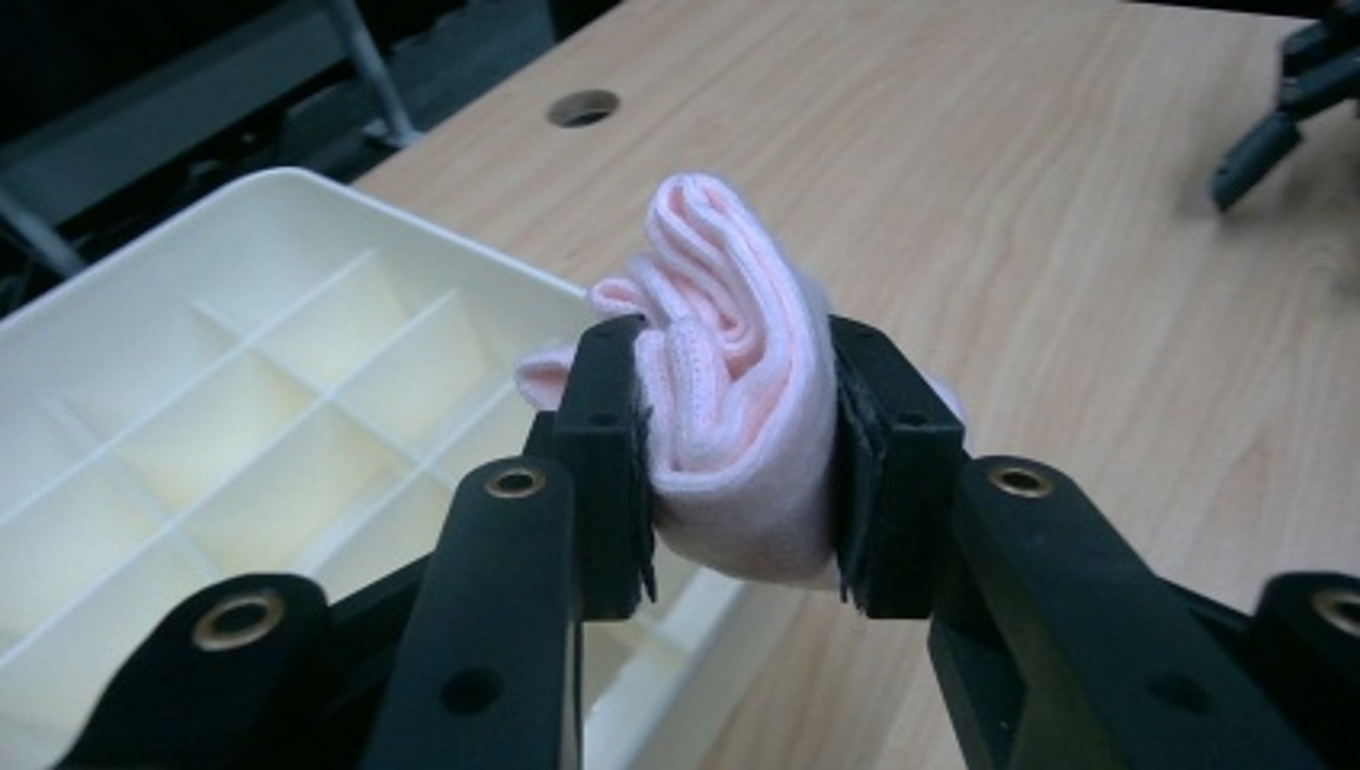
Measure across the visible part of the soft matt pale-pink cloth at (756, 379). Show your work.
Real span ≈ 2.5 cm
Edge pixels: (652, 410), (831, 358)
Span in pixels = sqrt((831 - 652)^2 + (410 - 358)^2) = 186 px
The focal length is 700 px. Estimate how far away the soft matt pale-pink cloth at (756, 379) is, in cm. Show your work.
Distance from the camera = focal length * real span / span in pixels = 700 * 2.5 / 186 = 9.4 cm
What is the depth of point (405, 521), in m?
0.23
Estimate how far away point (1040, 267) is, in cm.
31.2
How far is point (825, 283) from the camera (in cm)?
32.4
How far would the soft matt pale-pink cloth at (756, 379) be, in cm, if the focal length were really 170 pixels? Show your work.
Distance from the camera = focal length * real span / span in pixels = 170 * 2.5 / 186 = 2.3 cm
